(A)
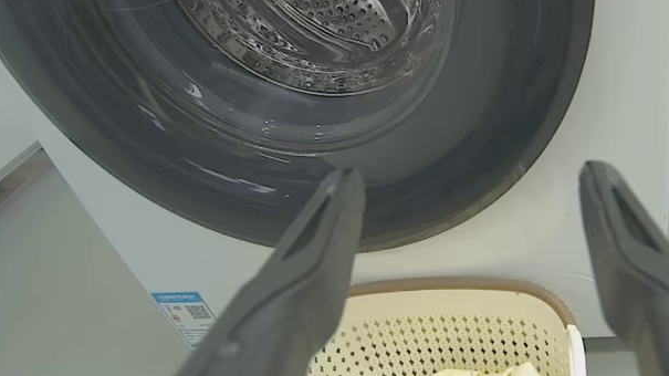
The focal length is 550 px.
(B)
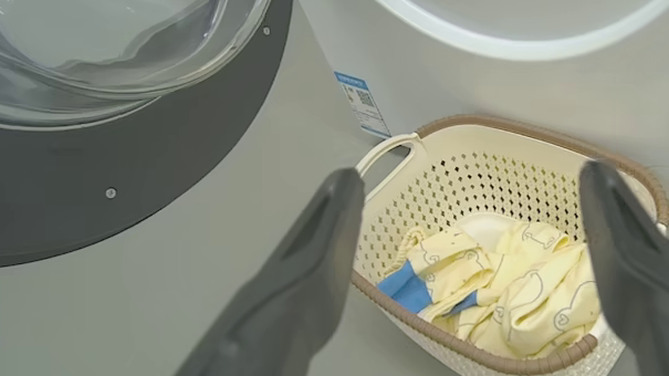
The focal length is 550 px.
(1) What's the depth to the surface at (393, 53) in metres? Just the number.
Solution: 0.620
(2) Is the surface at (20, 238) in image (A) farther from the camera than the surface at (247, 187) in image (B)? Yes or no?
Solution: Yes.
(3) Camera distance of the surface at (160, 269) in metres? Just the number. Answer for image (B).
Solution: 0.835
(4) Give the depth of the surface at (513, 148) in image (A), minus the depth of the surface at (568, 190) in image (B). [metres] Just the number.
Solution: -0.128
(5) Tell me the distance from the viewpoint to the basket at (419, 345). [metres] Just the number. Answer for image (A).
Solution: 0.620
